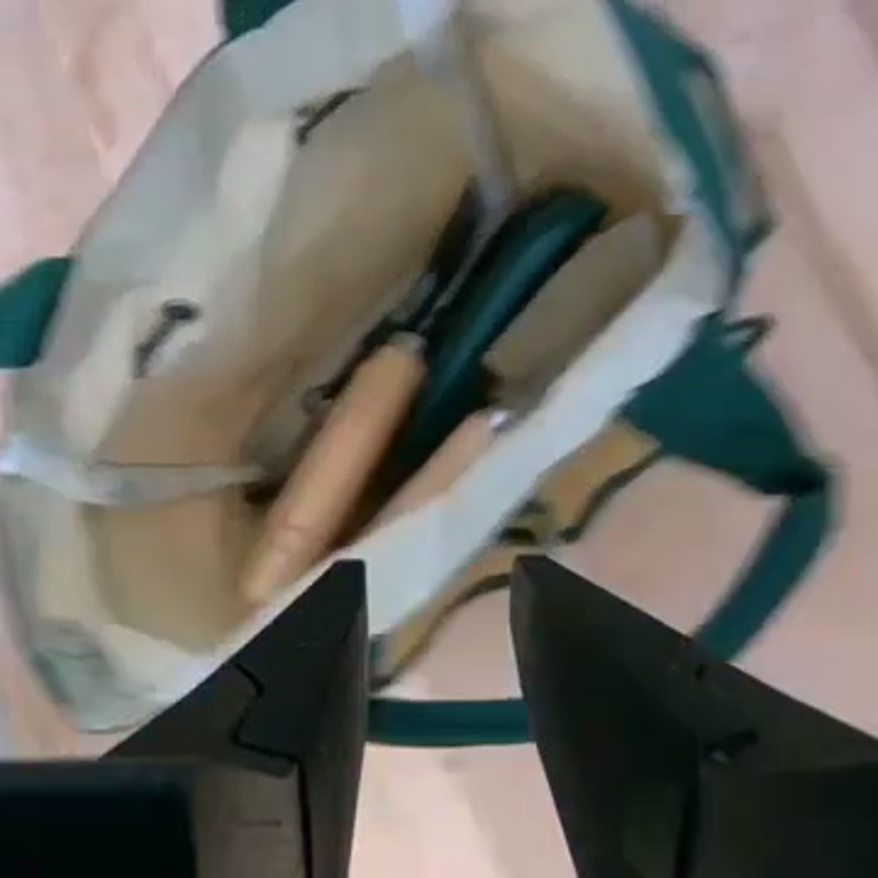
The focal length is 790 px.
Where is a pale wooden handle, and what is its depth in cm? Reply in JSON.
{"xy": [332, 474], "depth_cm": 24.2}
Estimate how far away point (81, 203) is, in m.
0.371
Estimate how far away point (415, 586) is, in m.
0.172
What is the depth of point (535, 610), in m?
0.093
